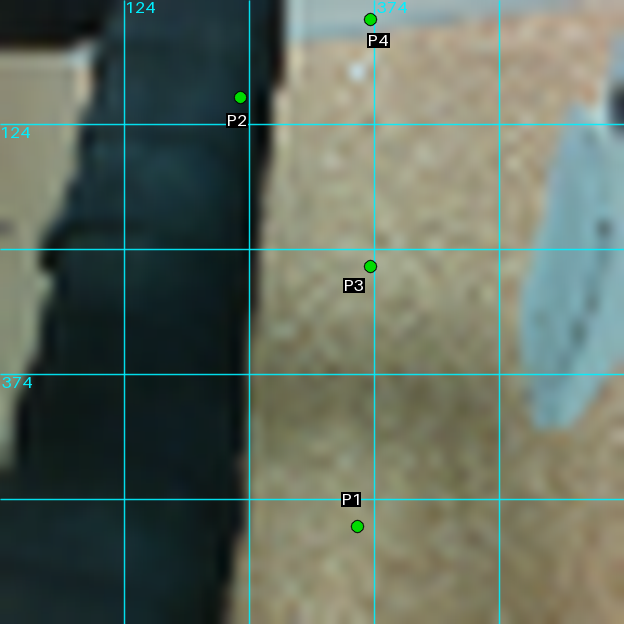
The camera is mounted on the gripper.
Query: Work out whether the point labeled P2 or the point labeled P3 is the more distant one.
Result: the point labeled P3
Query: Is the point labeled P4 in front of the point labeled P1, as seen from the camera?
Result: no
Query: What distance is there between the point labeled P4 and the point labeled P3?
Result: approx. 10.5 cm
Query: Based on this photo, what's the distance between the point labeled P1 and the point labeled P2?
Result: approx. 15.3 cm
